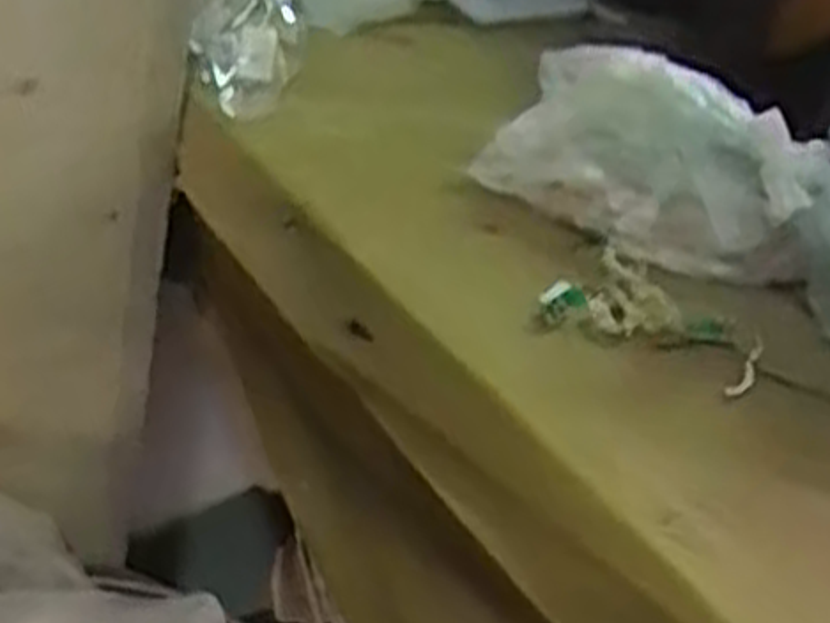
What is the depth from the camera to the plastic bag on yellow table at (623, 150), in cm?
64.8
